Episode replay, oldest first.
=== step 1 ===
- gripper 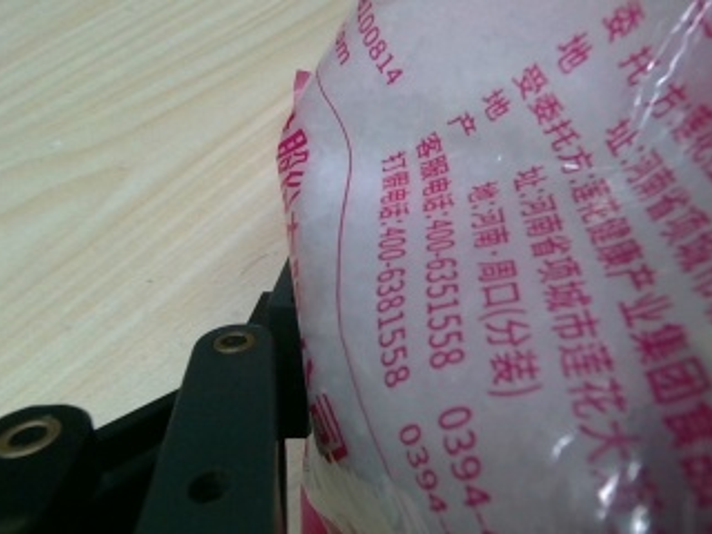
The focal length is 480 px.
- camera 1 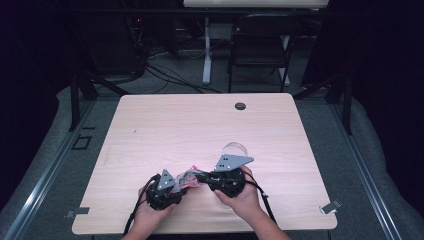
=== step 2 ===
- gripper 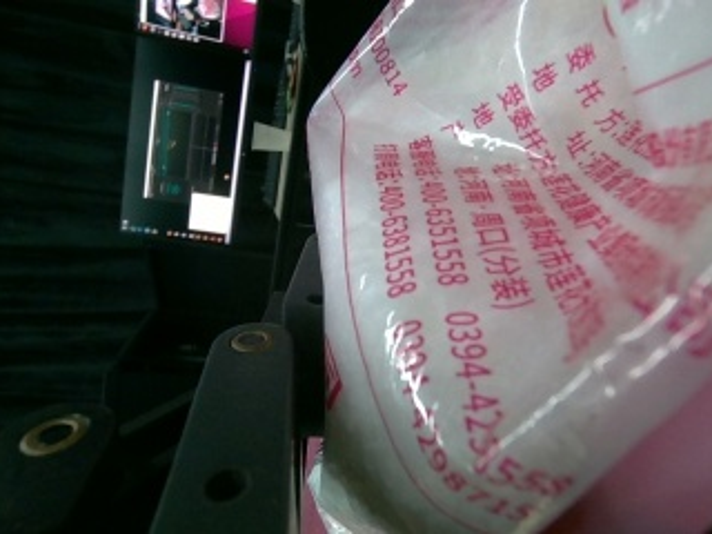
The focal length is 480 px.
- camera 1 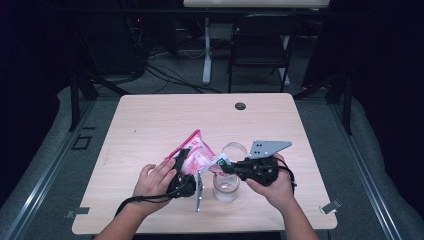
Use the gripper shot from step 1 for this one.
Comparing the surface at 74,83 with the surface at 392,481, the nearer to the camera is the surface at 392,481.
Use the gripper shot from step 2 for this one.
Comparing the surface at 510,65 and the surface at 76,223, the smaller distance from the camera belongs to the surface at 510,65.
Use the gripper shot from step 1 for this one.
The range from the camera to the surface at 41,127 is 7 inches.
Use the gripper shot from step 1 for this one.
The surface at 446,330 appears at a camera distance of 3 inches.
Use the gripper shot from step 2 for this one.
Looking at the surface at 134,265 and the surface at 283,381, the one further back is the surface at 134,265.
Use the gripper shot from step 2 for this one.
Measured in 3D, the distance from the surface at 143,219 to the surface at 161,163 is 12 inches.
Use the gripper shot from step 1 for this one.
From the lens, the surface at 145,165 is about 6 inches away.
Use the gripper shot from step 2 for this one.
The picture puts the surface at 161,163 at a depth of 98 inches.
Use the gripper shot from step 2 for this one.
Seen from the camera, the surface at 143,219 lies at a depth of 101 inches.
